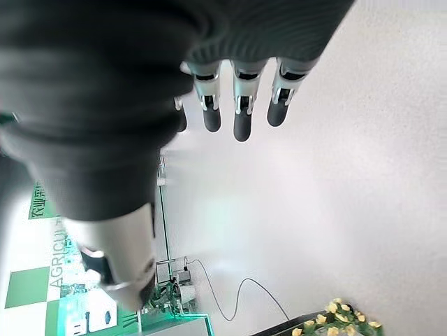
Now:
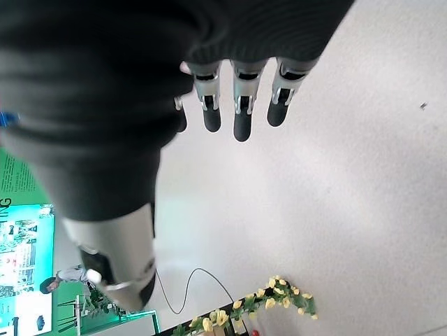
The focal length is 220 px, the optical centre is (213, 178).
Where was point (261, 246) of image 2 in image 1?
[317, 263]
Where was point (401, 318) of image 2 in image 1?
out of view
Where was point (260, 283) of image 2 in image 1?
[318, 303]
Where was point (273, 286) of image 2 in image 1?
[334, 311]
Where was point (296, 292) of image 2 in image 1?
[361, 319]
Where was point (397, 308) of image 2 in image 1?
out of view
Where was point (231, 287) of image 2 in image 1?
[286, 304]
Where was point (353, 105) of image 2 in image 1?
[426, 108]
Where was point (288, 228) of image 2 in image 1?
[349, 247]
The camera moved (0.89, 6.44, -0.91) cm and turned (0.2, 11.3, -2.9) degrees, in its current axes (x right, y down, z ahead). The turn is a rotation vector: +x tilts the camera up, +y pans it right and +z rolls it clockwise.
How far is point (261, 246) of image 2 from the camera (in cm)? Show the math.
In image 1: (317, 263)
Lens distortion: small
With the camera's turn undone = (317, 263) rotated by (-0.2, -11.3, 2.9) degrees = (264, 262)
Shift in y = 262 - 246 = 16 px
Pixels from centre = 262 - 178 = 84 px
Depth = (focal length * move down - pixels from centre * move ahead) / shift = (220 * 6.44 - 84 * (-0.91)) / 16 = (1416.8 - (-76.44)) / 16 = 1493.24 / 16 = 93.3 cm
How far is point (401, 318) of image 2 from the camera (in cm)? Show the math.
In image 1: out of view, so can't triangulate
Depth ≈ 54.2 cm
